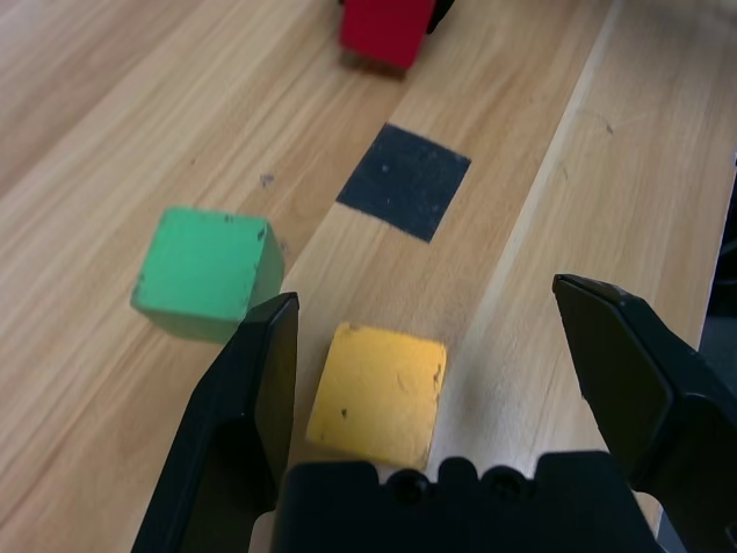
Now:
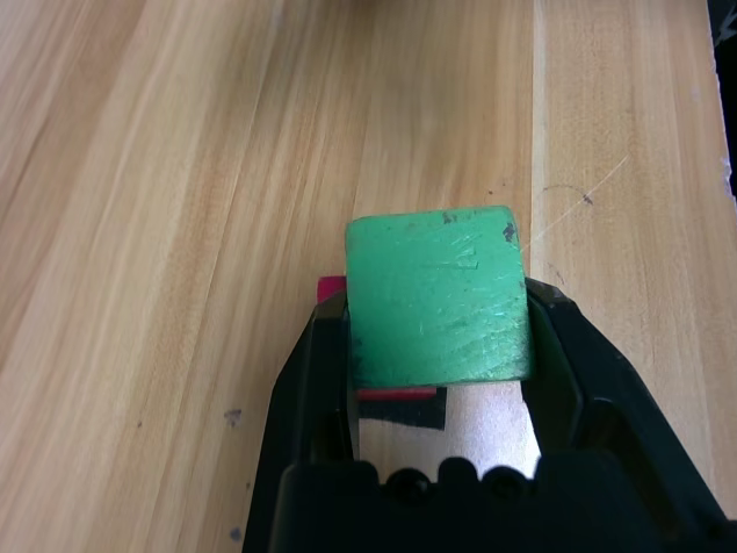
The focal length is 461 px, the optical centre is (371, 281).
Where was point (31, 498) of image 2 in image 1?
[94, 181]
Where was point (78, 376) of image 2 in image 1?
[160, 116]
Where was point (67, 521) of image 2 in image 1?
[114, 204]
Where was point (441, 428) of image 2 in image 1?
[428, 238]
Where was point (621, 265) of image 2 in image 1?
[620, 182]
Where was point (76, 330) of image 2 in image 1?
[171, 87]
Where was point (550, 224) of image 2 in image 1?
[571, 136]
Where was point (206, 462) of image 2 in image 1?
[232, 202]
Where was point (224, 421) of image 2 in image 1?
[258, 180]
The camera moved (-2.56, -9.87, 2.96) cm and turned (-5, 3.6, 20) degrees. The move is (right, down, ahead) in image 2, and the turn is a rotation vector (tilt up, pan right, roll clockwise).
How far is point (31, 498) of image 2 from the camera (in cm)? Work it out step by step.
Match in image 1: (94, 181)
Lens distortion: small
Without the rotation = (94, 181) rotated by (5, -3.6, -20) degrees = (23, 246)
Parallax in y = 246 - 498 = -252 px
Pixels from centre = 246 - 281 = -35 px
Depth = (focal length * move down - pixels from centre * move ahead) / parallax = (461 * (-9.87) - (-35) * 2.96) / (-252) = (-4550.07 - (-103.6)) / (-252) = -4446.47 / (-252) = 17.6 cm
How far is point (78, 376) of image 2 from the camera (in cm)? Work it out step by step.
Match in image 1: (160, 116)
Lens distortion: small
Without the rotation = (160, 116) rotated by (5, -3.6, -20) degrees = (63, 157)
Parallax in y = 157 - 376 = -219 px
Pixels from centre = 157 - 281 = -124 px
Depth = (focal length * move down - pixels from centre * move ahead) / parallax = (461 * (-9.87) - (-124) * 2.96) / (-219) = (-4550.07 - (-367.04)) / (-219) = -4183.03 / (-219) = 19.1 cm
